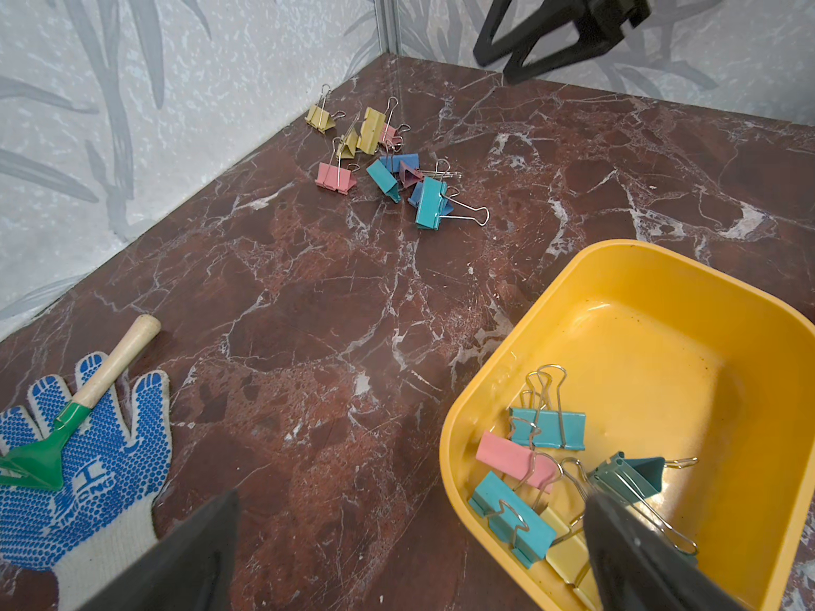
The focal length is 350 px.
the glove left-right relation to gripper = Left
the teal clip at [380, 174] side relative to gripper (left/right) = Left
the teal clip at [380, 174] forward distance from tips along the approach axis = 39.3cm
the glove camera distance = 25.6cm
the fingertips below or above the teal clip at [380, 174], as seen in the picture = Below
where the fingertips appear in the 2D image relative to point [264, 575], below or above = Above
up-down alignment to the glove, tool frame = 16.1cm down
